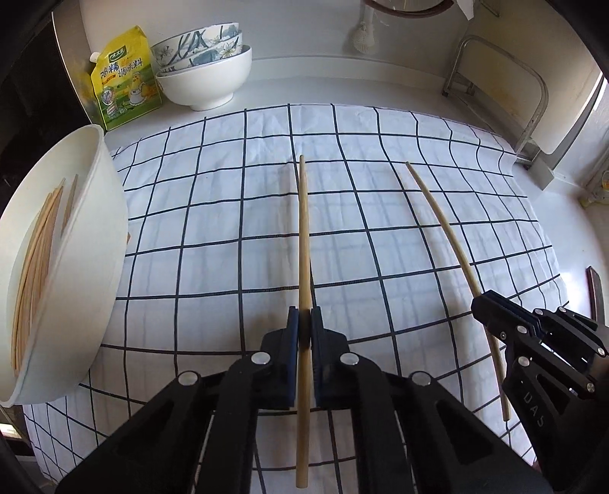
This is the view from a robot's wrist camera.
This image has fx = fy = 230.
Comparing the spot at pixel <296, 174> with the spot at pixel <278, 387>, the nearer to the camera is the spot at pixel <278, 387>.
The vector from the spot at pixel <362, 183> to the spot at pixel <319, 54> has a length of 11.3 inches.
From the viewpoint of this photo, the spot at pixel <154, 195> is 7.2 inches away.
